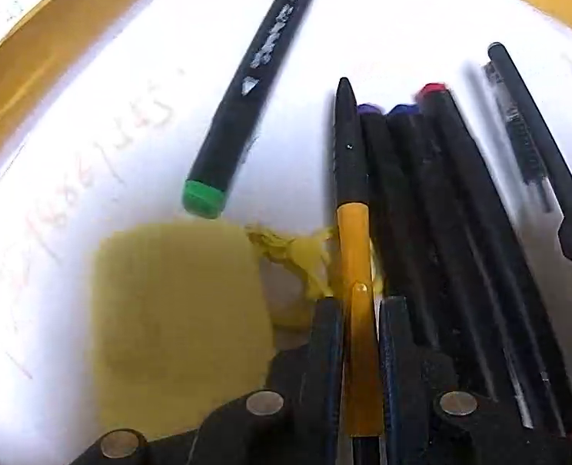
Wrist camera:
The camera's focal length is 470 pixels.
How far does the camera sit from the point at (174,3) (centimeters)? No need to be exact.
17 centimeters
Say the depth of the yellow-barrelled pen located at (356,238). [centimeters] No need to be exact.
14 centimeters
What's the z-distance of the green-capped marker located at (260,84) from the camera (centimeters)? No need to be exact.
16 centimeters
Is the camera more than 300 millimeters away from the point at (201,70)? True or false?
False
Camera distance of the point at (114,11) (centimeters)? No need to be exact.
16 centimeters
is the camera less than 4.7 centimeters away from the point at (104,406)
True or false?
False
